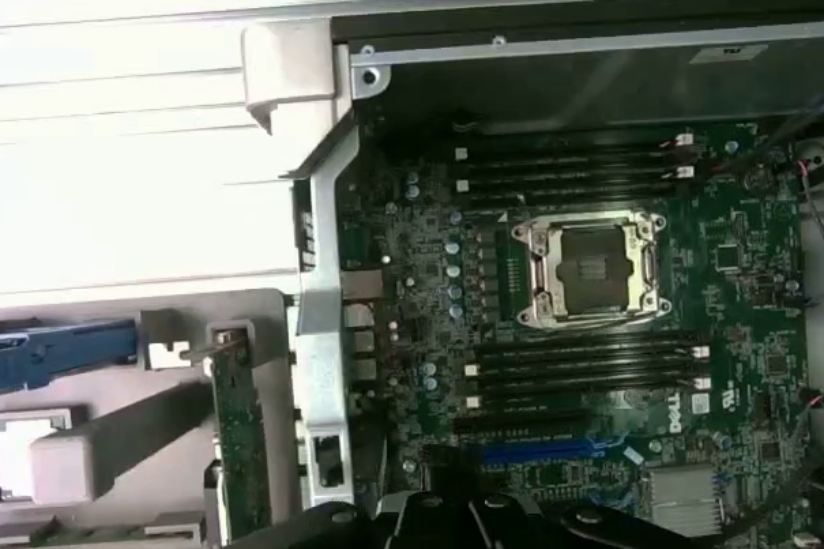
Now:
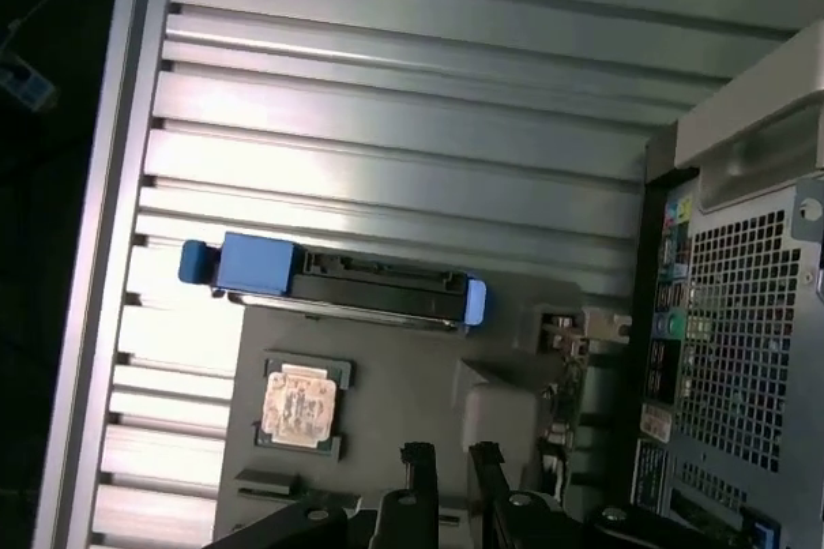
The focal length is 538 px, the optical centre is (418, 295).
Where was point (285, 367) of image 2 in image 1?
[9, 425]
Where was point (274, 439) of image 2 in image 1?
[15, 493]
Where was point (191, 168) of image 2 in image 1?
out of view
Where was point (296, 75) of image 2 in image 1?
out of view
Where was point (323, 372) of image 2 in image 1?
[47, 422]
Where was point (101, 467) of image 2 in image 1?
out of view
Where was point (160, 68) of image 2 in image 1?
out of view
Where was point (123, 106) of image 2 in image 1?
out of view
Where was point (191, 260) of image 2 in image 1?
out of view
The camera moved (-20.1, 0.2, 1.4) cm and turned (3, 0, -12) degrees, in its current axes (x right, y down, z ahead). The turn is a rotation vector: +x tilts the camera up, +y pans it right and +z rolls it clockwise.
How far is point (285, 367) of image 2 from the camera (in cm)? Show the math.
Match in image 1: (9, 425)
Lens distortion: small
Corrected for the turn = (9, 425) rotated by (-3, 0, 12) degrees = (-16, 366)
Disparity in x = -16 − 285 = -301 px
Pixels from centre = -16 − 418 = -434 px
Depth = (focal length × move right − pixels from centre × move ahead) / disparity = (538 × (-20.1) − (-434) × 1.4) / (-301) = (-10813.8 − (-607.6)) / (-301) = -10206.2 / (-301) = 33.9 cm
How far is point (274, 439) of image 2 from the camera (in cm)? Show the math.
Match in image 1: (15, 493)
Lens distortion: small
Corrected for the turn = (15, 493) rotated by (-3, 0, 12) degrees = (-28, 435)
Disparity in x = -28 − 274 = -302 px
Pixels from centre = -28 − 418 = -446 px
Depth = (focal length × move right − pixels from centre × move ahead) / disparity = (538 × (-20.1) − (-446) × 1.4) / (-302) = (-10813.8 − (-624.4)) / (-302) = -10189.4 / (-302) = 33.7 cm
